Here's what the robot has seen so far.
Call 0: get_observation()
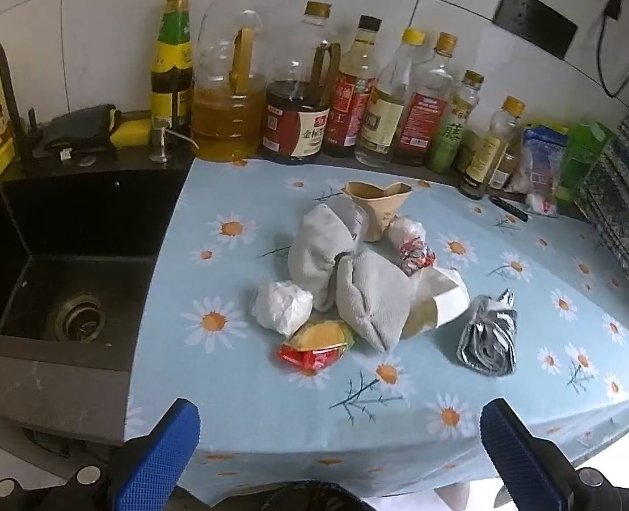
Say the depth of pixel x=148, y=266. 0.599 m
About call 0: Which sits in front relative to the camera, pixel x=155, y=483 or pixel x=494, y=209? Pixel x=155, y=483
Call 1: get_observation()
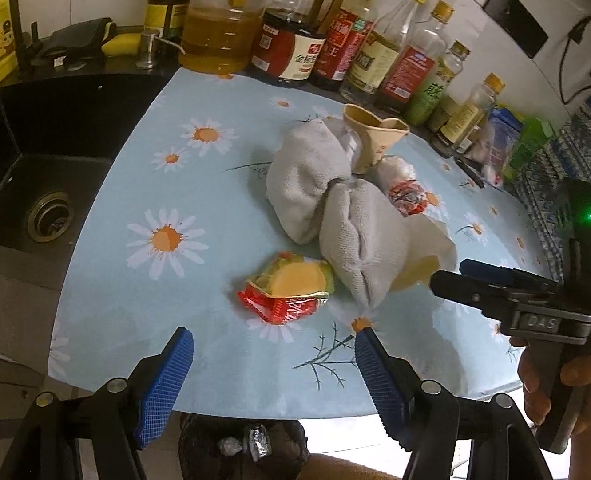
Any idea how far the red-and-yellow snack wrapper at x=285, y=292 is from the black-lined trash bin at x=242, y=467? 0.502 m
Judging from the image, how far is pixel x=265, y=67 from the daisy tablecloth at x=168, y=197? 0.268 m
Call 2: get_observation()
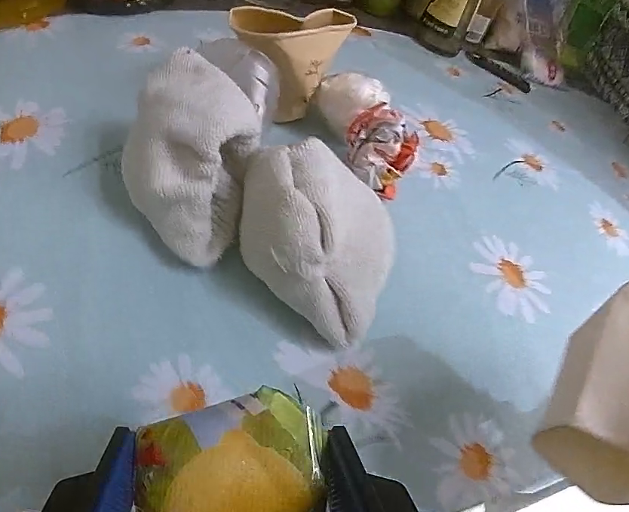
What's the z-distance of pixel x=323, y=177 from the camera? 0.198 m
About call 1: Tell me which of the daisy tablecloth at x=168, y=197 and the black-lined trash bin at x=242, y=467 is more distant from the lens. The black-lined trash bin
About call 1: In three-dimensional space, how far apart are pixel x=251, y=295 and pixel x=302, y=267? 0.043 m
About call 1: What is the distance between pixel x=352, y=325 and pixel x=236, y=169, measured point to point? 0.179 m
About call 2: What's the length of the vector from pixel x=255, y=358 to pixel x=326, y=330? 0.034 m
